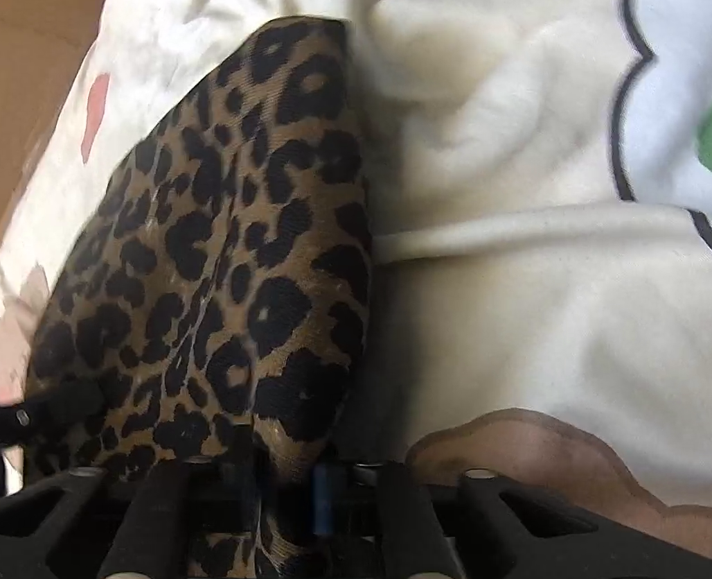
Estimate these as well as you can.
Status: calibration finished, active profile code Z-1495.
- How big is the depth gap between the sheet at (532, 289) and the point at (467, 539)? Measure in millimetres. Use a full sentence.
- Compared with the point at (467, 539), the sheet at (532, 289) is farther from the lens by 58mm.
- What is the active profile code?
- Z-1495
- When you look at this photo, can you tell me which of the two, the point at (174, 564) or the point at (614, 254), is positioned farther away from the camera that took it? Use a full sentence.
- Out of the point at (174, 564) and the point at (614, 254), the one further from the camera is the point at (614, 254).
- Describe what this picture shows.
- A dark gripper is at a folded piece of leopard-print cloth lying on a pale printed sheet.
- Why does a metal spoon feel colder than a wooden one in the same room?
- Metal conducts heat away from your hand faster than wood does.
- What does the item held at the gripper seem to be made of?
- It seems to be made of soft woven fabric.
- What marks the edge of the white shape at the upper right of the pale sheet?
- It is edged with a thick, dark, wavy outline.
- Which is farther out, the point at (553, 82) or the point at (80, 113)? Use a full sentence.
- In this photo, of the point at (553, 82) and the point at (80, 113), the more distant one is the point at (80, 113).
